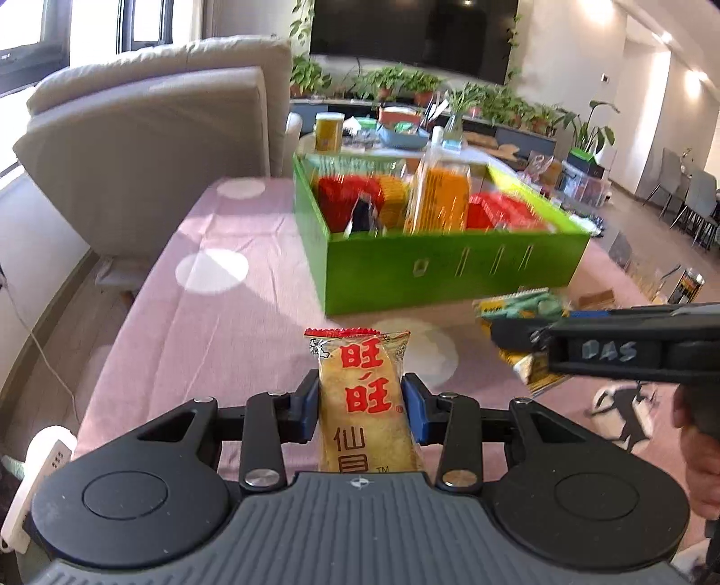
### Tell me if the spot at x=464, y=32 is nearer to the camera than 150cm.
Nope

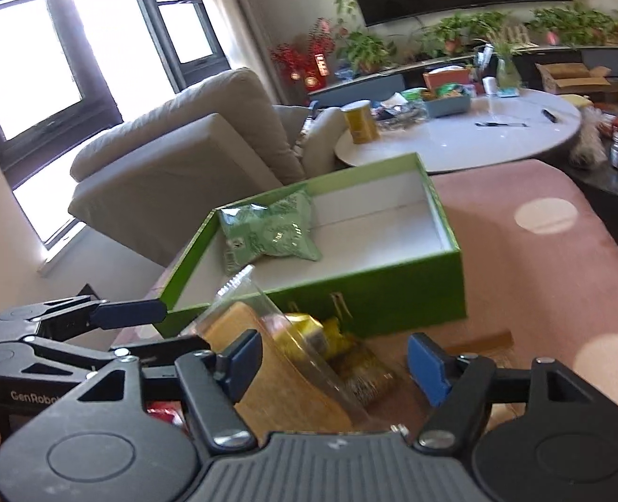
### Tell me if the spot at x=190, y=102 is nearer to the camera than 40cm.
Nope

